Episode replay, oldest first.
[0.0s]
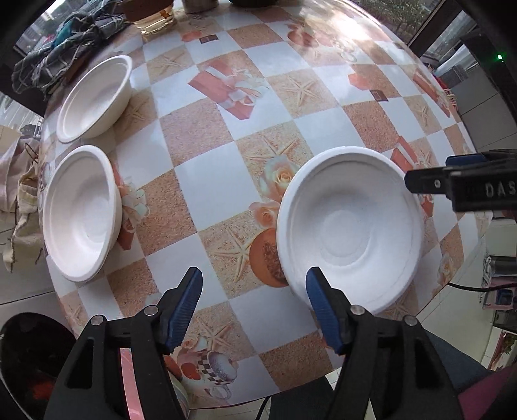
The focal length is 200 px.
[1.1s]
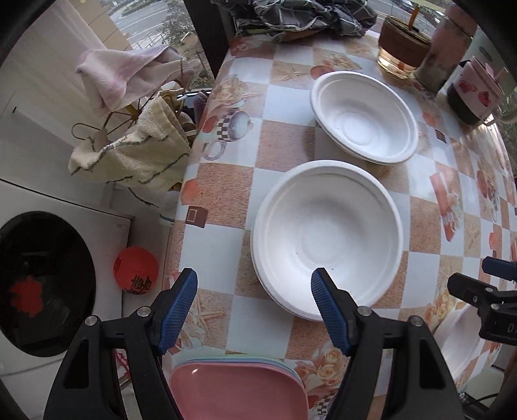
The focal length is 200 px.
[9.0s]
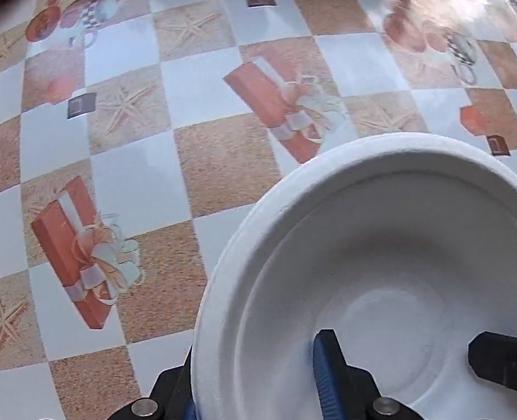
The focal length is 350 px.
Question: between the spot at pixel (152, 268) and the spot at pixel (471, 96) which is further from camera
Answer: The spot at pixel (471, 96)

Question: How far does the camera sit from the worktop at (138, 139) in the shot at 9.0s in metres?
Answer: 0.233 metres

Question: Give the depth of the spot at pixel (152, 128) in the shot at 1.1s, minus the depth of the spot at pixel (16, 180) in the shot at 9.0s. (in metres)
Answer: 0.049 metres

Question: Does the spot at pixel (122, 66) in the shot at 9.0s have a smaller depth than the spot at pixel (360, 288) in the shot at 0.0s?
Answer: No

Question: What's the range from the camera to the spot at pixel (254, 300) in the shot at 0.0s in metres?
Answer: 0.165 metres

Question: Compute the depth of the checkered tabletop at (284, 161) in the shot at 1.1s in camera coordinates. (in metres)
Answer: 0.207 metres

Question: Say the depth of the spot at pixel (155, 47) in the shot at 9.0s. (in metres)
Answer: 0.256 metres

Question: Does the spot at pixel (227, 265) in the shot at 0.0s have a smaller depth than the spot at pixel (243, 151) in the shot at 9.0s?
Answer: Yes

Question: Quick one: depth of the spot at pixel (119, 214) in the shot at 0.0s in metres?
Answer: 0.167 metres

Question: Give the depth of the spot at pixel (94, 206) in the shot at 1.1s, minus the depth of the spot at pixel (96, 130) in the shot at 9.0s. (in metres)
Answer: 0.331 metres

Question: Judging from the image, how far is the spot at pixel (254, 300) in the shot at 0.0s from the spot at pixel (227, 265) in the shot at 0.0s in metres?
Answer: 0.039 metres

